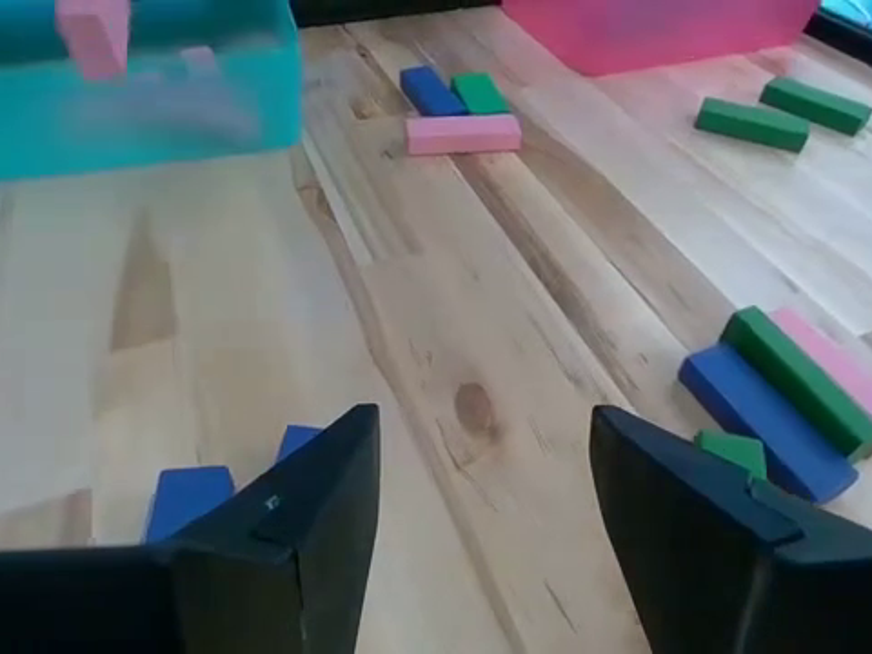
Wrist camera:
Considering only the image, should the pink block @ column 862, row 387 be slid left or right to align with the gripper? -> Left.
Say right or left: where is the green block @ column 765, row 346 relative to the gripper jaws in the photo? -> Right.
